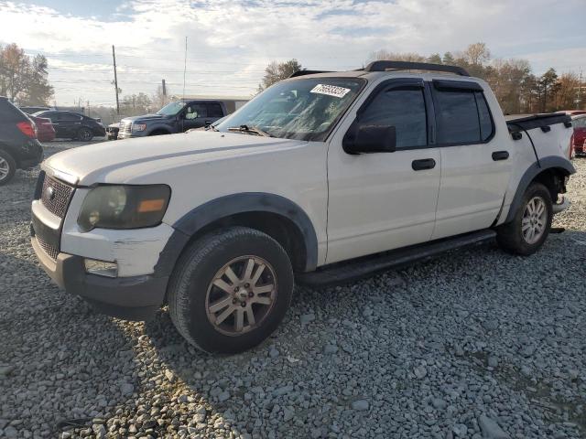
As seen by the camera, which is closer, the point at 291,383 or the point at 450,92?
the point at 291,383

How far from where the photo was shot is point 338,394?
2539mm

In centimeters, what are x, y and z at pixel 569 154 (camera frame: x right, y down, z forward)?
(313, -74, 506)

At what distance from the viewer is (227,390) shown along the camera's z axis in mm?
2555

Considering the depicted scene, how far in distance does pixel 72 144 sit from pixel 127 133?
8.89 m

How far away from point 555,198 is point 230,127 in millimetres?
3750

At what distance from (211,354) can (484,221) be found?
2.90 meters

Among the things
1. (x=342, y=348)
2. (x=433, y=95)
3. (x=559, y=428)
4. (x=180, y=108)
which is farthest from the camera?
(x=180, y=108)

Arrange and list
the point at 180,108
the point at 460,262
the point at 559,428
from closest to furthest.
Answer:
the point at 559,428 → the point at 460,262 → the point at 180,108

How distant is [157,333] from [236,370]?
751mm

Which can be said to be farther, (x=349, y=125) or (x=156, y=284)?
(x=349, y=125)

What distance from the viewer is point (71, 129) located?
74.0 ft

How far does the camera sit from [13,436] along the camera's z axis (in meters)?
2.19

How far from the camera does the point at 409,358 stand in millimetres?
2871

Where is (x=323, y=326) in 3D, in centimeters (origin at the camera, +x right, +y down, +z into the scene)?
(23, 78, 329)

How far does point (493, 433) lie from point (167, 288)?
1903mm

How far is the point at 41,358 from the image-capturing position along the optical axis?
286cm

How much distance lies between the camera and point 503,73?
60688mm

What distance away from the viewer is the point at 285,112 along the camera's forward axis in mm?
3604

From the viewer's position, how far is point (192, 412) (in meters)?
2.39

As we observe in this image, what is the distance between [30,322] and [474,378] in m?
3.08

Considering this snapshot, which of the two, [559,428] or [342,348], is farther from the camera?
[342,348]

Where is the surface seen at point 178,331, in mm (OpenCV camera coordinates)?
(-772, 754, 3014)
